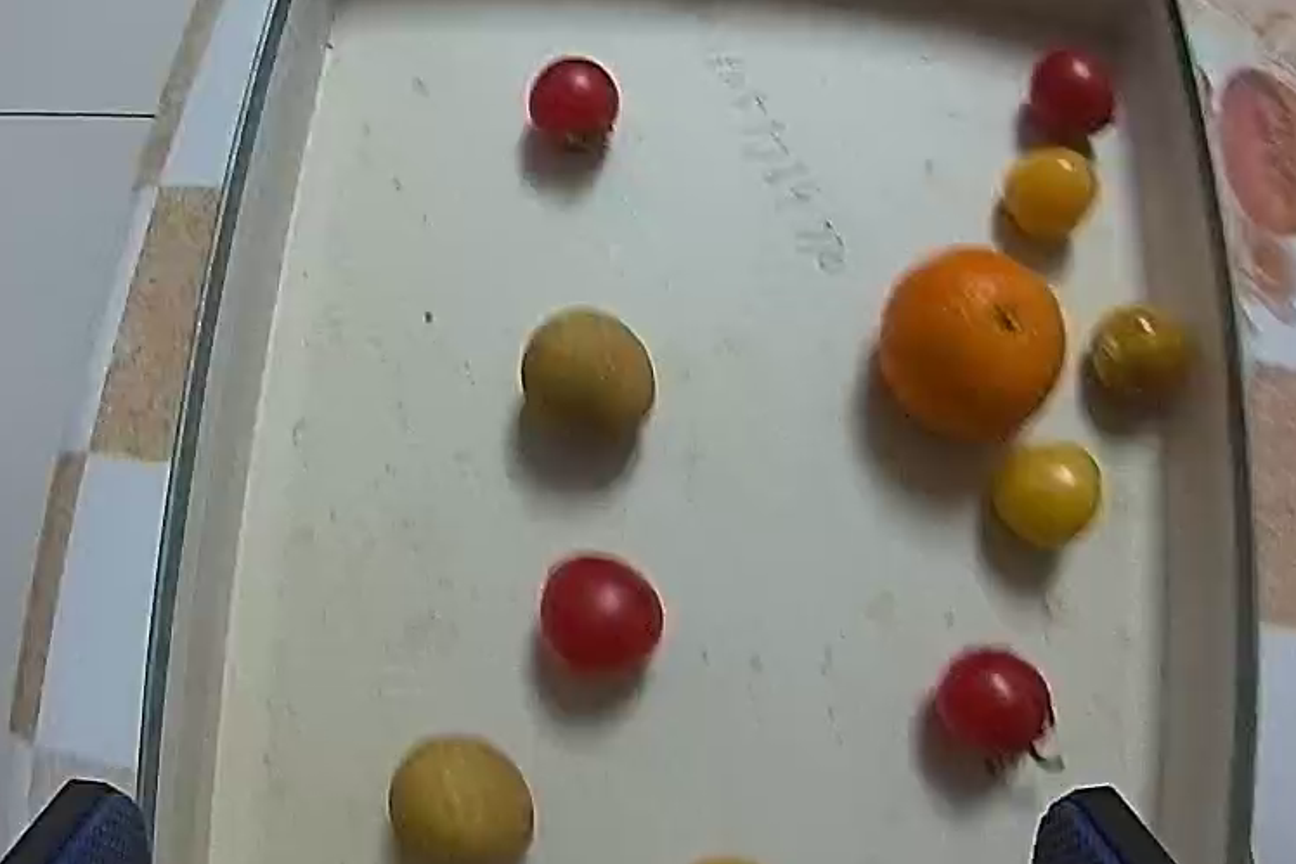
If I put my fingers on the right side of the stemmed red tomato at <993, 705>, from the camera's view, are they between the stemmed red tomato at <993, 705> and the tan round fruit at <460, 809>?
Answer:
No.
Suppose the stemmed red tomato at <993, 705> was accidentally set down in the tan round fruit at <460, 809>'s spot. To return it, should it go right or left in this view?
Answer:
Right.
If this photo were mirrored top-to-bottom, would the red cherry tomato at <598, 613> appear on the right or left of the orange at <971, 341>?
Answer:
Left.
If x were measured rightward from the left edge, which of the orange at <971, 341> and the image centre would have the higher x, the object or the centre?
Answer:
The object.
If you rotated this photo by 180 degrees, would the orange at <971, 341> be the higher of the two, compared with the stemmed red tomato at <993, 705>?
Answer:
No.
